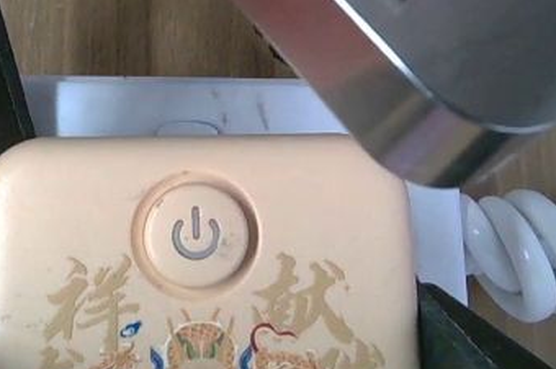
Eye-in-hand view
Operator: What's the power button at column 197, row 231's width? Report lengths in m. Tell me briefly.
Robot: Approximately 0.013 m.
